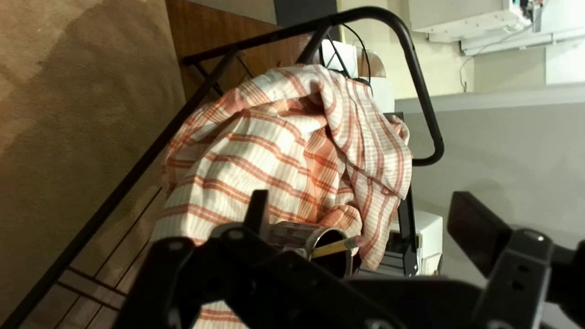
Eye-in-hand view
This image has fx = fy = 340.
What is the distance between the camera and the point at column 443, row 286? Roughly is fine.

About 9 cm from the camera.

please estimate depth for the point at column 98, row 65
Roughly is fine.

Around 51 cm.

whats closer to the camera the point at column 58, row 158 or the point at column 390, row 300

The point at column 390, row 300 is closest.

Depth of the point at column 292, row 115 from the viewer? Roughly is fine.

That's 36 cm.

